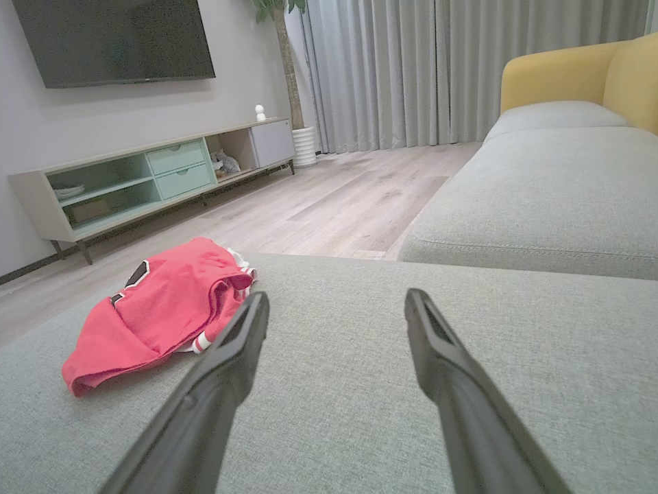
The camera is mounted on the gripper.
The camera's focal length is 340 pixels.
Q: Check if point (516,206) is closer to camera than point (577,337). (Y/N)
A: N
Q: How far apart, point to point, are point (163,36) and point (603,259)? Report lengths in cm.
A: 275.2 centimetres
Q: How much more depth does point (579,331) have than point (654,359)? Report lengths in cm.
A: 3.6 centimetres
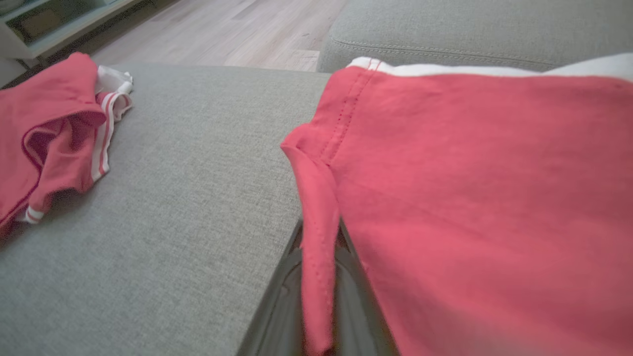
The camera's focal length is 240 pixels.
Q: Check if point (67,144) is closer to camera than point (363,13). (Y/N)
A: Y
Q: How far apart, point to point, are point (363,13) and point (67,144)? Report lengths in cm.
A: 42.5 centimetres
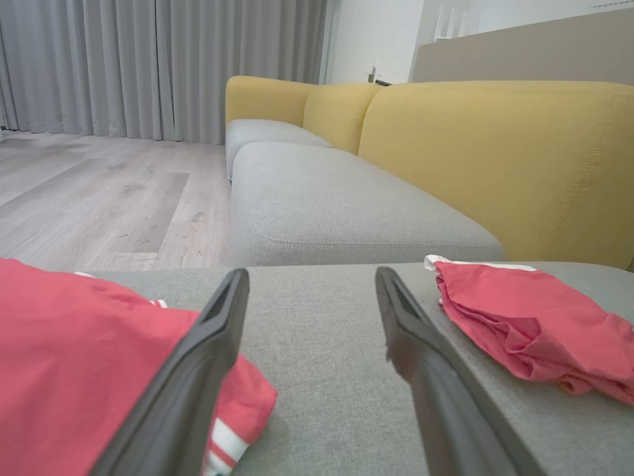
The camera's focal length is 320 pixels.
Q: Check if point (218,47) is closer to camera than point (41,161). (Y/N)
A: N
Q: How far apart, point to point, are point (292,92) and point (41,161)? Report lengths in cm.
A: 181.0 centimetres
